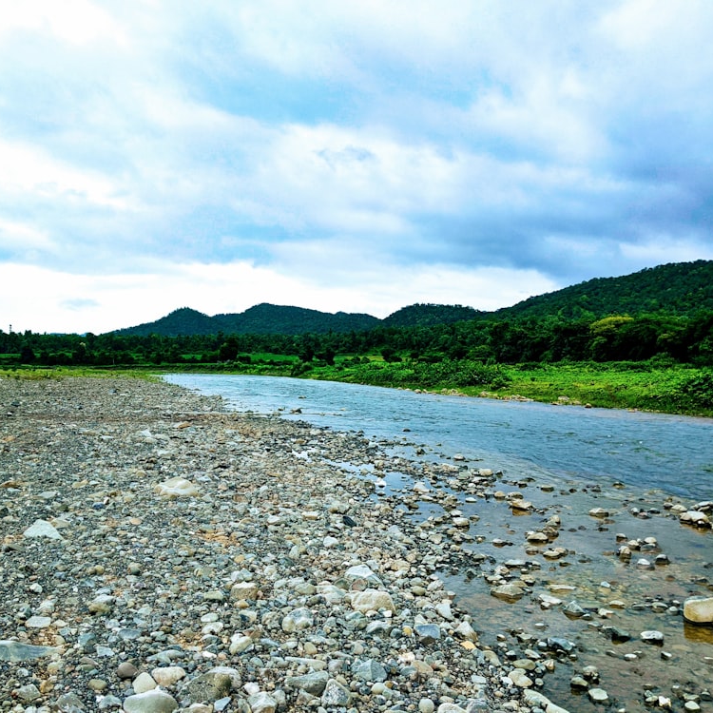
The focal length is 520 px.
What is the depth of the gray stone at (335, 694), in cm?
494.1
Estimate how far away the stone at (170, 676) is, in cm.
506.4
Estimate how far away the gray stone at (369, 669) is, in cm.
539.1
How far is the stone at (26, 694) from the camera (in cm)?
467.6
